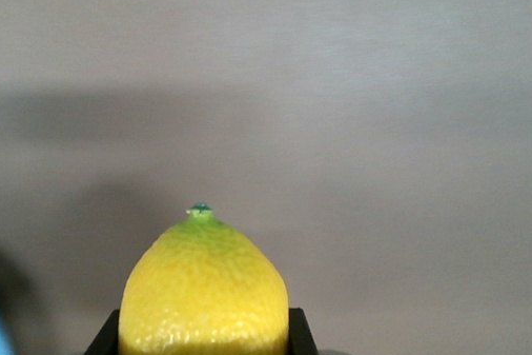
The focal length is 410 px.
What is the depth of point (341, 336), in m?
0.285
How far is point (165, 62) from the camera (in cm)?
23.8
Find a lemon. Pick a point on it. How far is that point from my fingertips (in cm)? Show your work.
Where the fingertips would meet: at (208, 323), depth ≈ 16.4 cm
Lemon: at (203, 329), depth ≈ 11.6 cm
Forward = object depth − fingertip depth = 11.6 − 16.4 = -4.8 cm
Right of the fingertips ≈ 0.2 cm
Down from the fingertips ≈ -1.6 cm
Total distance = √(forward² + right² + down²) = √((-4.8)² + 0.2² + (-1.6)²) = 5.1 cm
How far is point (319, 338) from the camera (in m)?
0.285
